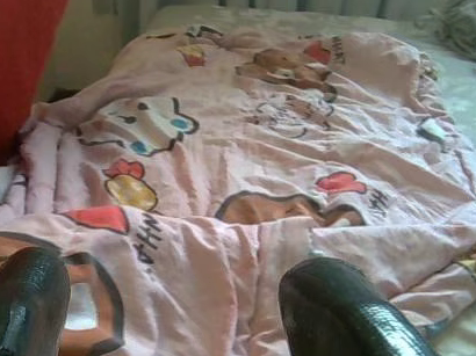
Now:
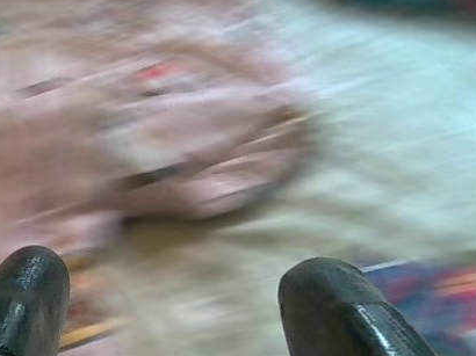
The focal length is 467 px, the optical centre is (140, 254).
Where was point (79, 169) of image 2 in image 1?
hidden
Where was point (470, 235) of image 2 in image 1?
out of view
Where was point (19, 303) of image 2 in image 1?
on the gripper
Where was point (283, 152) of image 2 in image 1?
[469, 290]
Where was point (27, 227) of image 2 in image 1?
[246, 352]
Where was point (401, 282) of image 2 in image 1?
out of view
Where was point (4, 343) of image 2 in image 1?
on the gripper
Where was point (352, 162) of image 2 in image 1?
out of view
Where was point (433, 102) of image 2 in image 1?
out of view
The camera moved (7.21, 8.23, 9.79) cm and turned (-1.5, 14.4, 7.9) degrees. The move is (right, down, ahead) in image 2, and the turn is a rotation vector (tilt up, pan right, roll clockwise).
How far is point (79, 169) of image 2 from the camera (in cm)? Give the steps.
In image 1: hidden, so can't triangulate
Depth by eye ≈ 33.1 cm
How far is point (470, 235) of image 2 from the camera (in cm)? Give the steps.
In image 1: out of view, so can't triangulate
Depth by eye ≈ 40.2 cm
